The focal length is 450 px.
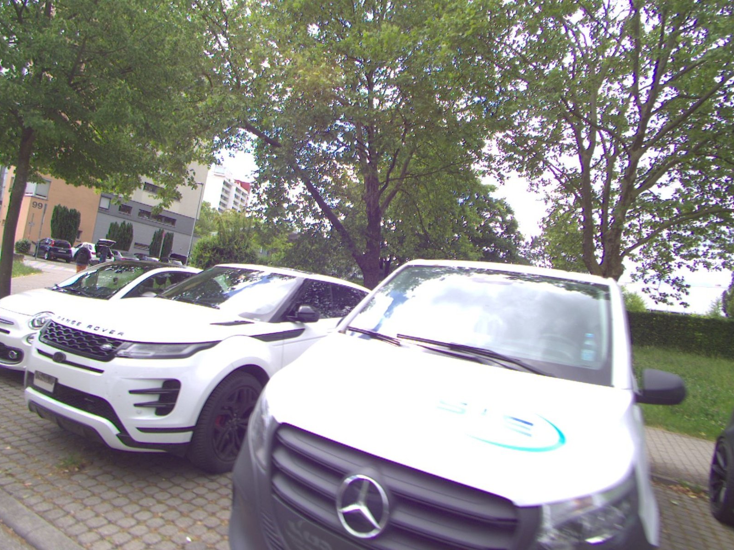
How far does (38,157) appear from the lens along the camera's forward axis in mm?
7948

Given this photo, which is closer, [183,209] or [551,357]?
[551,357]

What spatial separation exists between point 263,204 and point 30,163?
9.43 metres

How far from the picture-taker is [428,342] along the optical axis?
254cm

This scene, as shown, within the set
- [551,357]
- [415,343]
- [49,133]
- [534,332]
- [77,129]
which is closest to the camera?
[415,343]

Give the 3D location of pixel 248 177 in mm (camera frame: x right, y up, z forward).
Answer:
(-3949, 3126, 14915)

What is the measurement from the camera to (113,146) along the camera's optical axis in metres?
9.33

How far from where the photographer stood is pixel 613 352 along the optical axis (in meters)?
2.41

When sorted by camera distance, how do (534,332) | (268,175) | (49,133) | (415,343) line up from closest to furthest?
1. (415,343)
2. (534,332)
3. (49,133)
4. (268,175)

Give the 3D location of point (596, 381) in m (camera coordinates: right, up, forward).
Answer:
(1.13, -0.51, 2.29)

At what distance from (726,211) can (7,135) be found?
1857cm

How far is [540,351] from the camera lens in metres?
2.64

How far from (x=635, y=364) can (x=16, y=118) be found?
9.27m

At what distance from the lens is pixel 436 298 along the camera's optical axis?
4.06 meters

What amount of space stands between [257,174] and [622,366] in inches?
573

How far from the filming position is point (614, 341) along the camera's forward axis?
2.40 m

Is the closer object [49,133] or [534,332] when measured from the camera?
[534,332]

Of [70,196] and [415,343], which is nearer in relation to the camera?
[415,343]

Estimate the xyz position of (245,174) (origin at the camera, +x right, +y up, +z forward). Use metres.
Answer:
(-4.01, 3.17, 14.80)

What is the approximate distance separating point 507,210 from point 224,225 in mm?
32166

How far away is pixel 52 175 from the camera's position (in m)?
8.48

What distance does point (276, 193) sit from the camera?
18230 millimetres

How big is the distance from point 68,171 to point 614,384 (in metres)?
8.60
